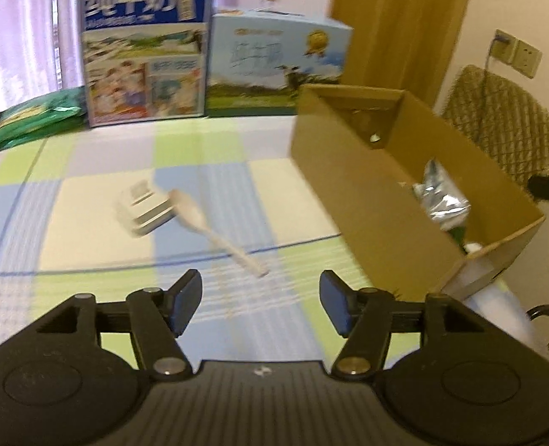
Question: Figure out whether the spot at pixel column 385, row 445 or the blurred white plug seen at column 144, row 211 is nearer the camera.
Answer: The spot at pixel column 385, row 445.

Question: Figure out whether the spot at pixel column 512, row 297 or the spot at pixel column 381, row 443 is nearer the camera.
Answer: The spot at pixel column 381, row 443.

Question: Figure out whether the pale spoon seen at column 204, row 229 or the spot at pixel column 366, row 148 is nearer the camera.
Answer: The spot at pixel column 366, row 148.

Question: Figure out whether the spot at pixel column 459, row 193 or the spot at pixel column 416, row 32 is nearer the camera.
Answer: The spot at pixel column 459, row 193.

